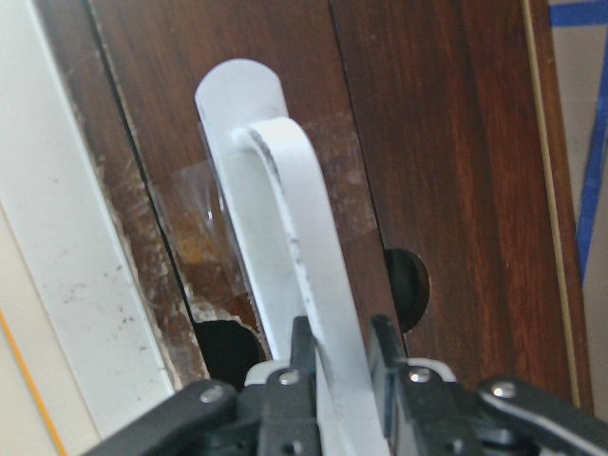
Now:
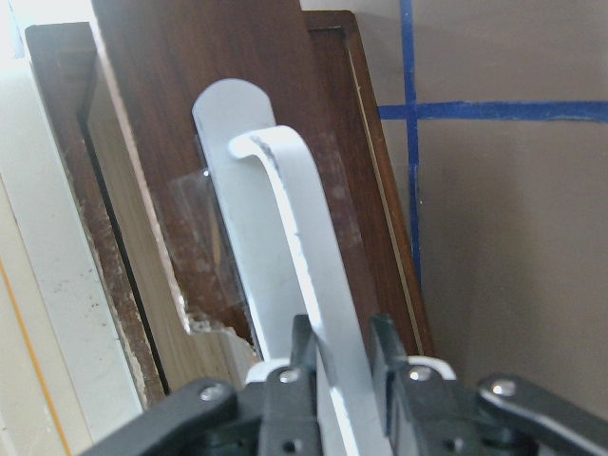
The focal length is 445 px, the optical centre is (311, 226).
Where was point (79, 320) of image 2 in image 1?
[105, 344]
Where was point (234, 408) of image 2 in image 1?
on the gripper
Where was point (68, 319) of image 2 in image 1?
[89, 343]
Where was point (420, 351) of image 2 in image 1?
[572, 368]
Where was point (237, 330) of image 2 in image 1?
moved
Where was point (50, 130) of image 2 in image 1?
[42, 34]
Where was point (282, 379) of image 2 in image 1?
moved
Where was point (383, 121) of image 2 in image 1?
[561, 28]
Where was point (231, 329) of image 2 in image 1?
moved
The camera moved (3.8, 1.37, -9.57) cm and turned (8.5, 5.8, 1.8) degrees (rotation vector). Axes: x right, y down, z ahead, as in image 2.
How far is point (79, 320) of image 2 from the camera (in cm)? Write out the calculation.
In image 1: (105, 344)
Lens distortion: small
Without the rotation = (105, 344) rotated by (-8.5, -5.8, -1.8) degrees = (39, 435)
Parallax in y = 435 - 320 = 115 px
Pixels from centre = 435 - 226 = 209 px
Depth = (focal length * move down - pixels from centre * move ahead) / parallax = (445 * 1.37 - 209 * (-9.57)) / 115 = (609.65 - (-2000.13)) / 115 = 2609.78 / 115 = 22.7 cm
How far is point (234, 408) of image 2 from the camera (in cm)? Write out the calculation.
In image 1: it moves with the camera, so can't triangulate
Depth by eye ~ 10.5 cm
